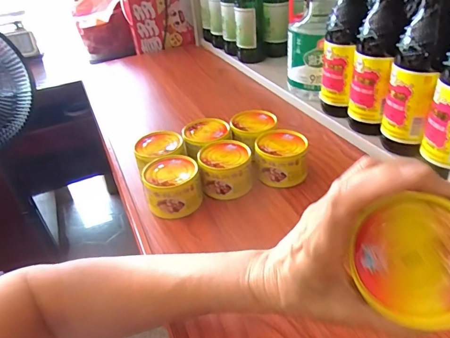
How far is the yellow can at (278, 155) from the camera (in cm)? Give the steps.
Opposite edges: (281, 129), (281, 188)
Actual size ≈ 8.2 cm
Size in the image = 188 − 129 = 59 px
Focal length ≈ 360 px
Distance = focal length × actual size ÷ size in the image = 360 × 8.2 ÷ 59 = 50.0 cm
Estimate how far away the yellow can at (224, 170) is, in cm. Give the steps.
Opposite edges: (224, 139), (224, 200)
Actual size ≈ 8.3 cm
Size in the image = 200 − 139 = 61 px
Distance = focal length × actual size ÷ size in the image = 360 × 8.3 ÷ 61 = 49.0 cm
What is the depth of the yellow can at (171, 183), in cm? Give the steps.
Opposite edges: (171, 155), (171, 219)
Actual size ≈ 8.4 cm
Size in the image = 219 − 155 = 64 px
Distance = focal length × actual size ÷ size in the image = 360 × 8.4 ÷ 64 = 47.2 cm
